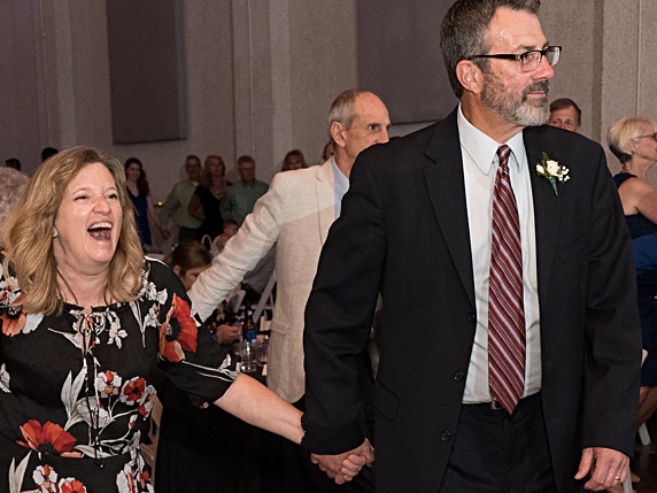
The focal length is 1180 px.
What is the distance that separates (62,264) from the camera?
2383 mm

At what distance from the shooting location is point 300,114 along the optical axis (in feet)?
38.9

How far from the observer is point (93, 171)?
2.39 meters

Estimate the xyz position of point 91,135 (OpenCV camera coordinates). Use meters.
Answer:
(-3.07, -1.43, 15.53)

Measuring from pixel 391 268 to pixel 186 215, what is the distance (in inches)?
382

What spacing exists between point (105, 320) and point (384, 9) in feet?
28.1

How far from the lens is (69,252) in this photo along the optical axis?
2361 millimetres

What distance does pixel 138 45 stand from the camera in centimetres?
1402

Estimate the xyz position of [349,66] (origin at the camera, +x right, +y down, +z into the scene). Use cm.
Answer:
(20, -167, 1122)

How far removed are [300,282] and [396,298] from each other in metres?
1.31

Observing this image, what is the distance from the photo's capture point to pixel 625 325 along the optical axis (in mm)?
2257

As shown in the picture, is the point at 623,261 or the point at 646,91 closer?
the point at 623,261

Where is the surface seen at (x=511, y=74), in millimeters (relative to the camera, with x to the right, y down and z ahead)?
(339, -316, 2209)

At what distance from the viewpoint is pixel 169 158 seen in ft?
45.8

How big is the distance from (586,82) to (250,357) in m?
5.43

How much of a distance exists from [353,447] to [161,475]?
1.86 m

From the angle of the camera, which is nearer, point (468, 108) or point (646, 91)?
point (468, 108)

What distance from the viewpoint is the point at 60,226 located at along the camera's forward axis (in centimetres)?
235

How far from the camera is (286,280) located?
3.58 metres

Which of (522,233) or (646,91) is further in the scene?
(646,91)

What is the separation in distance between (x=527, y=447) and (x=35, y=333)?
0.99 meters

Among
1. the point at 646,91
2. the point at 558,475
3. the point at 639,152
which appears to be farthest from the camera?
the point at 646,91

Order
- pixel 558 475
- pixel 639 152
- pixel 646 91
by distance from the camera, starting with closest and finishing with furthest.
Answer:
pixel 558 475 < pixel 639 152 < pixel 646 91
